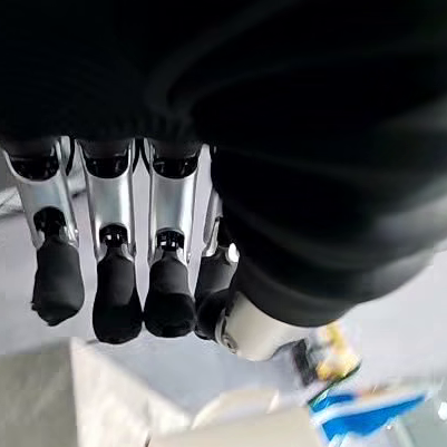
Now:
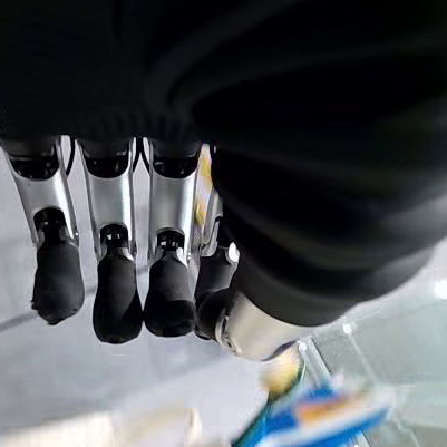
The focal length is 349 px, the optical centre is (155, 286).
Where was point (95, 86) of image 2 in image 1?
on the gripper
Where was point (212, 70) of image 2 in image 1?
on the gripper
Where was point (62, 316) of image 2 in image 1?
on the gripper
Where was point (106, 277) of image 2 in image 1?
on the gripper
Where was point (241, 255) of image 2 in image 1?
on the gripper
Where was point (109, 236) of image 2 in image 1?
on the gripper
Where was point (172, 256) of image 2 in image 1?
on the gripper
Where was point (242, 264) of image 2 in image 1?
on the gripper
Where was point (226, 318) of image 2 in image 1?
on the gripper
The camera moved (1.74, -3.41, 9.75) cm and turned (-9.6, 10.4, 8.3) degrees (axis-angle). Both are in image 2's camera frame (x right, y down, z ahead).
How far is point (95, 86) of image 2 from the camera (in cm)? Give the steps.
Match in image 1: it moves with the camera, so can't triangulate
Estimated depth ≈ 6.4 cm
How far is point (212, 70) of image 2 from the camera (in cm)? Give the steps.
Match in image 1: it moves with the camera, so can't triangulate
Estimated depth ≈ 5.2 cm
